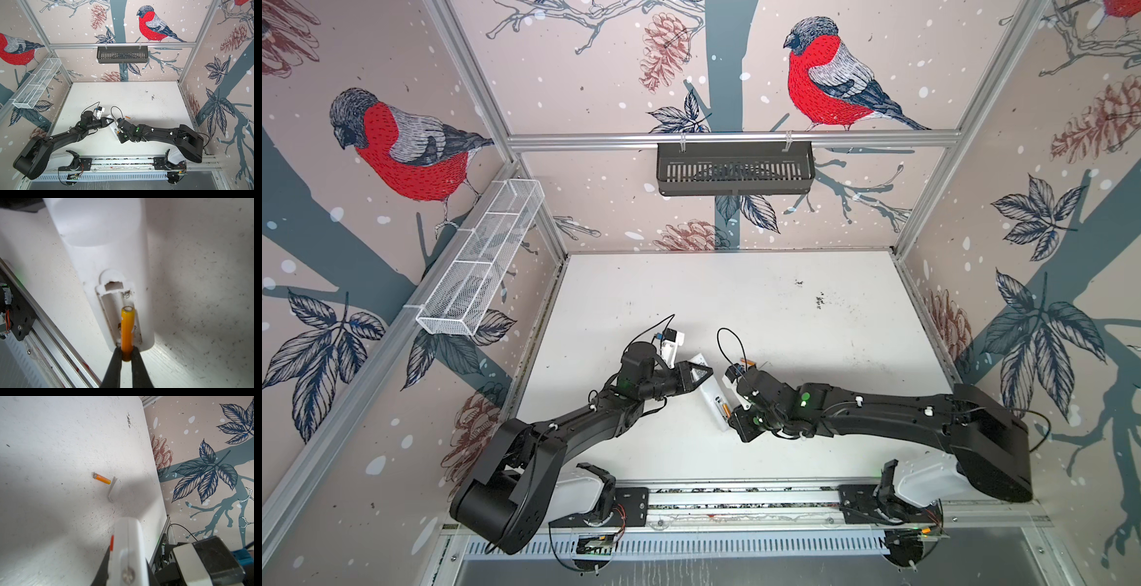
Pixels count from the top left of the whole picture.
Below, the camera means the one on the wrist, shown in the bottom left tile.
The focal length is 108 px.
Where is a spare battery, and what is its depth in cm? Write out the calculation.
Location: (102, 479)
Endpoints: (92, 474), (110, 483)
Size in pixels = √((110 − 92)² + (483 − 474)²) = 20 px
Physical size ≈ 4.5 cm
Depth = focal length × physical size ÷ size in pixels = 108 × 4.5 ÷ 20 = 24.3 cm
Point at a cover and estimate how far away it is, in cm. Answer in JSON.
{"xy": [116, 491], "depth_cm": 26.7}
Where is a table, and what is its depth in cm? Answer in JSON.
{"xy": [29, 445], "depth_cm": 13.5}
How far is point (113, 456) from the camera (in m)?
0.291
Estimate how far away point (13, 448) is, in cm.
12.2
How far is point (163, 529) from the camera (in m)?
0.572
